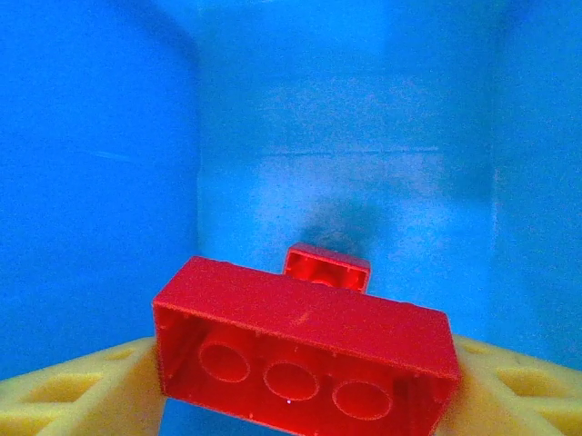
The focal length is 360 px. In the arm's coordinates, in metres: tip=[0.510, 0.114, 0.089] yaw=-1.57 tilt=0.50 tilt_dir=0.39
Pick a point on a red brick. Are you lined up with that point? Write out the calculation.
Red brick: pixel (304, 341)
Going straight down, the gripper lands at: (296, 352)
Gap right in the picture ≈ 0.006 m
Gap up in the picture ≈ 0.011 m
Picture right, in the arm's axes = (cos(yaw), sin(yaw)) = (cos(-1.57), sin(-1.57)) = (0.001, -1.000)
Picture up, in the arm's axes = (-sin(yaw), cos(yaw)) = (1.000, 0.001)
Move = gap right × picture right + gap up × picture up = 0.006 × (0.001, -1.000) + 0.011 × (1.000, 0.001) = (0.011, -0.006) m
Goal = tip + move = (0.510, 0.114) + (0.011, -0.006) = (0.521, 0.108) m
Distance to move = √(0.011² + (-0.006)²) = 0.013 m
Lined up (within 0.02 m)? 0.013 < 0.02, so yes
